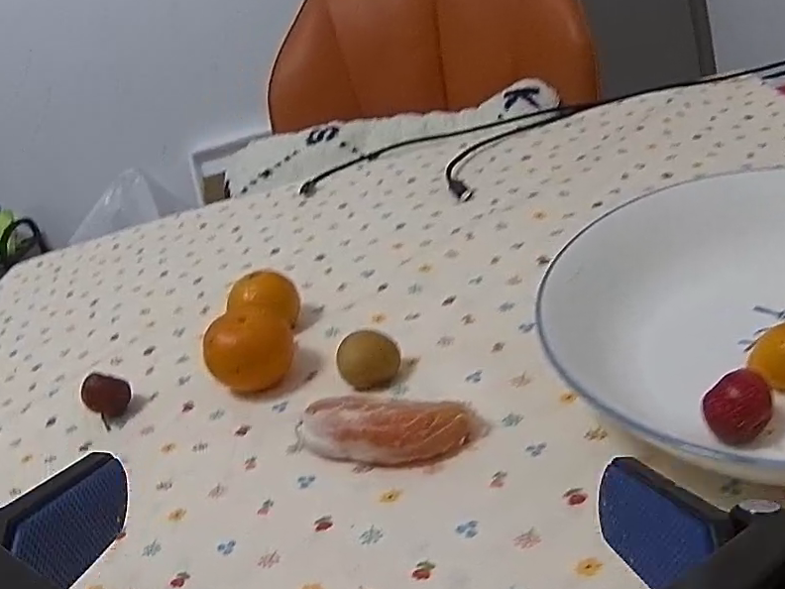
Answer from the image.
(1) If I tell someone standing where the camera is to look left of the peeled citrus segment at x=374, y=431 to find the red fruit at x=736, y=409, is that correct advice?
[A] yes
[B] no
Solution: B
(2) From the camera's perspective, is 'to the left of the peeled citrus segment' a wrong description of where the red fruit at x=736, y=409 is?
[A] no
[B] yes
Solution: B
